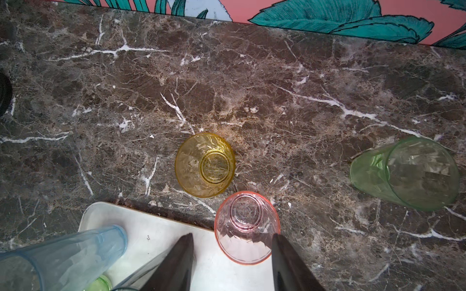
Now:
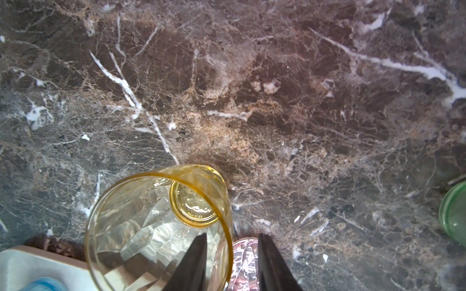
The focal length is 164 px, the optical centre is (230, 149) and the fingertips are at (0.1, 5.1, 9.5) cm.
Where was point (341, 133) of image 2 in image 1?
[291, 132]
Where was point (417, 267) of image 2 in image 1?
[343, 209]
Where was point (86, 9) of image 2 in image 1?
[161, 74]
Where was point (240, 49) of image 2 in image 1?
[238, 92]
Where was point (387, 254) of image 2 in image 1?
[325, 201]
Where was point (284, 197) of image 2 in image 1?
[263, 168]
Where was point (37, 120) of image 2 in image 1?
[125, 127]
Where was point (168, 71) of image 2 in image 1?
[200, 102]
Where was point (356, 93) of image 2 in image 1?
[297, 112]
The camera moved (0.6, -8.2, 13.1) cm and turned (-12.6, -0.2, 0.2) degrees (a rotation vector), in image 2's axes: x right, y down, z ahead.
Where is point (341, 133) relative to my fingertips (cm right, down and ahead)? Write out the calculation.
In image 1: (291, 132)
Lens distortion: small
With the camera's turn undone = (291, 132) rotated by (12.6, 0.2, -0.2) degrees = (295, 94)
Shift in x = 295 - 341 = -46 px
Pixels from centre = 295 - 230 = 65 px
Depth = (focal length · move right - pixels from centre · move ahead) / shift = (164 · 0.6 - 65 · 13.1) / (-46) = (98.4 - 851.5) / (-46) = -753.1 / (-46) = 16.4 cm
Right of the camera = (x - centre x) · depth / focal length = (341 - 230) · 16.4 / 164 = 11.1 cm
Down from the camera = (y - centre y) · depth / focal length = (133 - 149) · 16.4 / 164 = -1.6 cm
From the fingertips = (right, down, depth) - fingertips = (11.1, -1.6, 16.4) - (0.1, 5.1, 9.5) = (11.0, -6.7, 6.9) cm
Between the fingers? no
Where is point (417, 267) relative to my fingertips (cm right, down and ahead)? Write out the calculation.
In image 1: (343, 209)
Lens distortion: small
With the camera's turn undone = (343, 209) rotated by (12.6, 0.2, -0.2) degrees = (338, 170)
Shift in y = 170 - 267 = -97 px
Pixels from centre = 170 - 149 = 21 px
Depth = (focal length · move down - pixels from centre · move ahead) / shift = (164 · (-8.2) - 21 · 13.1) / (-97) = (-1344.8 - 275.1) / (-97) = -1619.9 / (-97) = 16.7 cm
Right of the camera ≈ 19.2 cm
Down from the camera ≈ 11.3 cm
From the fingertips = (right, down, depth) - fingertips = (19.2, 11.3, 16.7) - (0.1, 5.1, 9.5) = (19.1, 6.2, 7.2) cm
Between the fingers? no
